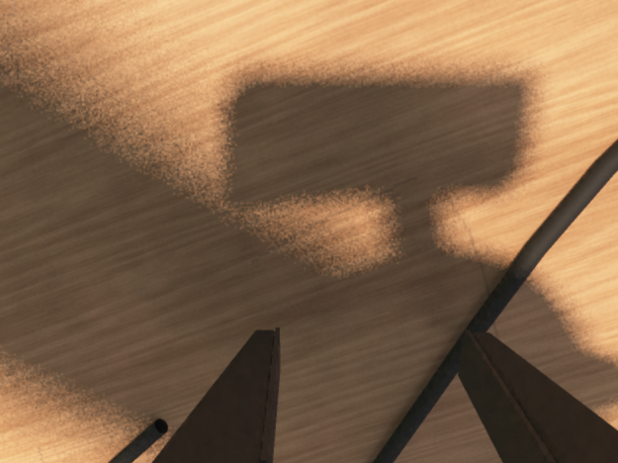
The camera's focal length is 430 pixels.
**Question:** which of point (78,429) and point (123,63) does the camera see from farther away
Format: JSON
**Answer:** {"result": "point (78,429)"}

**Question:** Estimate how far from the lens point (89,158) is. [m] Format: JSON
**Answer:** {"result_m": 0.097}

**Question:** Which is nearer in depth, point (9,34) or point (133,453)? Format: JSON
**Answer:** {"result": "point (9,34)"}

